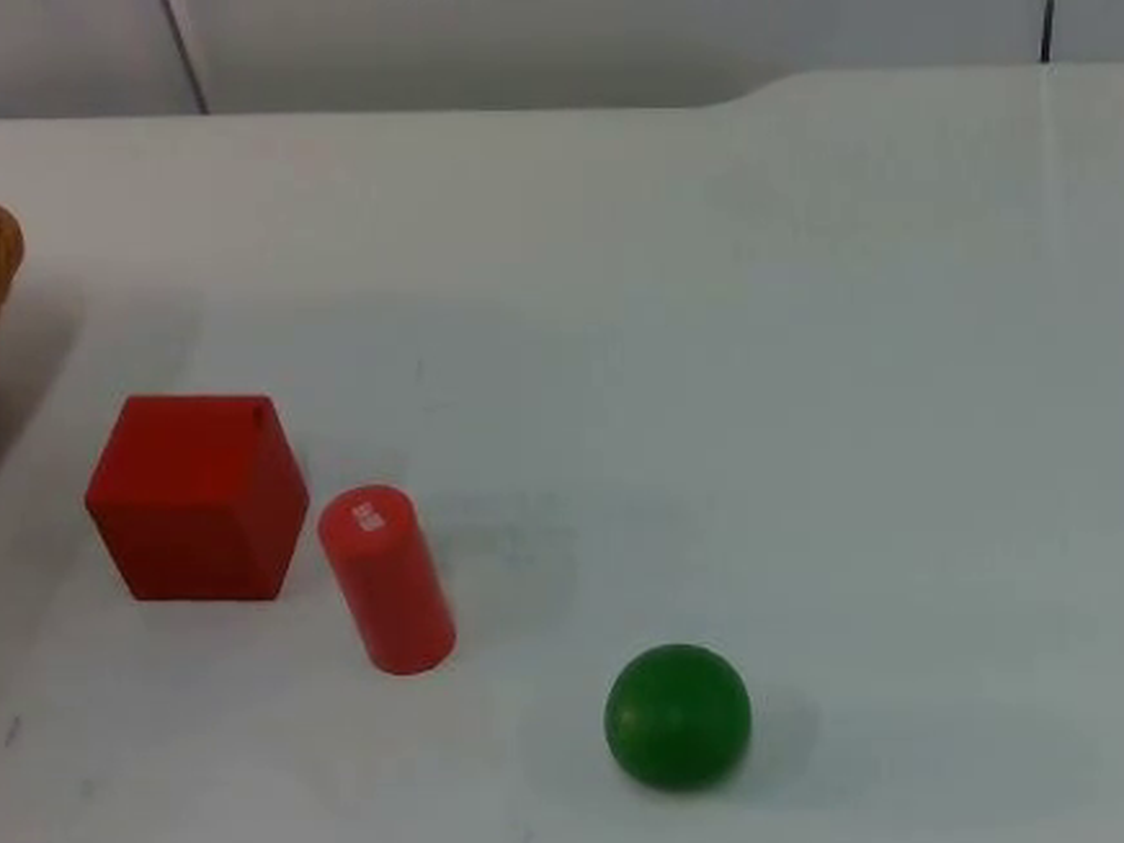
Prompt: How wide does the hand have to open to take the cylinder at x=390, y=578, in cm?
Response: Approximately 2.8 centimeters.

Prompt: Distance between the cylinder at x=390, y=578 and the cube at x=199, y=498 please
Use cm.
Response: approx 7.2 centimeters

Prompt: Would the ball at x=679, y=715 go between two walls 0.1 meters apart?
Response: yep

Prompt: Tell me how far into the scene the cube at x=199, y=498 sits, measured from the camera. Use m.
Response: Around 0.491 meters.

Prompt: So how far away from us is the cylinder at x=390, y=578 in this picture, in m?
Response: Approximately 0.470 meters.

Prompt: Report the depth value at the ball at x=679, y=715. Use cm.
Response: Maybe 44.8 centimeters.

